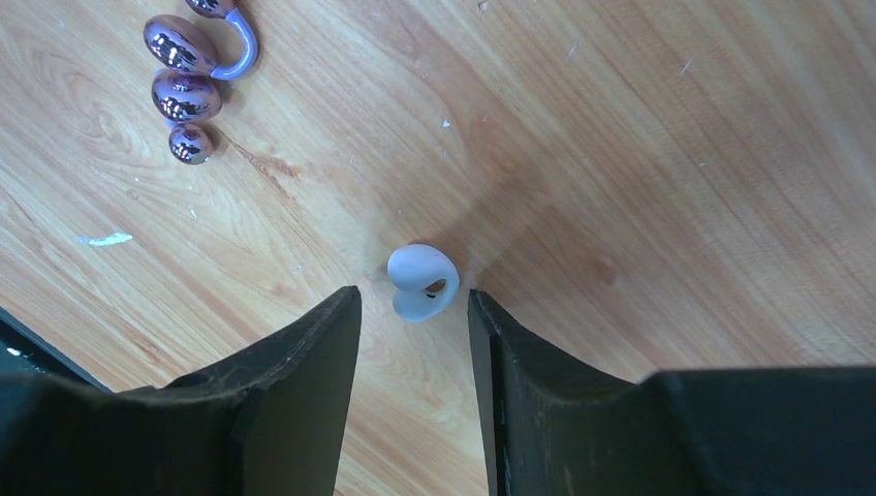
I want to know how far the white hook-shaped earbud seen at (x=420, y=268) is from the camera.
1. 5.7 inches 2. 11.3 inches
1
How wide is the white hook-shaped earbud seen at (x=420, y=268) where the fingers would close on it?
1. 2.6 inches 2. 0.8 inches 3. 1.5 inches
2
